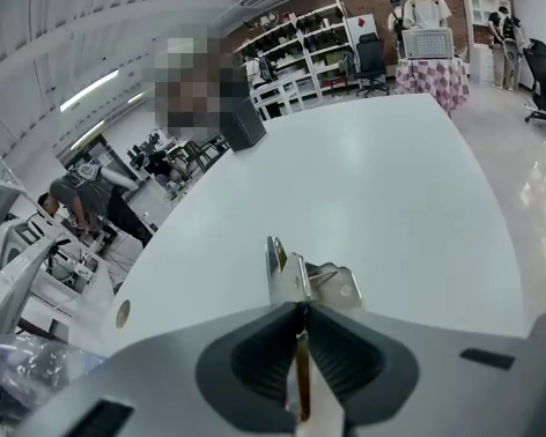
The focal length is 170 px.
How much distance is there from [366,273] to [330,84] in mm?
4098

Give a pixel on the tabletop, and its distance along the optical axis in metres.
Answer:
(391, 191), 0.174 metres

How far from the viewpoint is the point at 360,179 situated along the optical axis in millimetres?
209

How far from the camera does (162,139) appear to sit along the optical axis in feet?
11.391

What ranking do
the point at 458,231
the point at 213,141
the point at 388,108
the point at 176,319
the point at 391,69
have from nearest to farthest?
1. the point at 458,231
2. the point at 176,319
3. the point at 388,108
4. the point at 213,141
5. the point at 391,69

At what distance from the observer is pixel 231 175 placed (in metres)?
0.394

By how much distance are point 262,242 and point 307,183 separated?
111 mm

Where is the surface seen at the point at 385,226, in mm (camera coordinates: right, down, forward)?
(112, 8, 152)

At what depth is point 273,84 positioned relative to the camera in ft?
6.343

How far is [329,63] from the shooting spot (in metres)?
2.751

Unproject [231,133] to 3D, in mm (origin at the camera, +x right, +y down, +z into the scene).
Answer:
(-119, -236, 461)

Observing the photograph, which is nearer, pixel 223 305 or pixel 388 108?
pixel 223 305

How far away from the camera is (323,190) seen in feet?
0.749

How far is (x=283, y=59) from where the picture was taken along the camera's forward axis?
2.935 m

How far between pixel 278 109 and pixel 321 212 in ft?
10.699

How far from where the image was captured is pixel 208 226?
300 millimetres

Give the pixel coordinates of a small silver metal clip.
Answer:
(309,280)

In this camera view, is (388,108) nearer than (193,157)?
Yes

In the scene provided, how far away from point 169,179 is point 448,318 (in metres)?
3.438
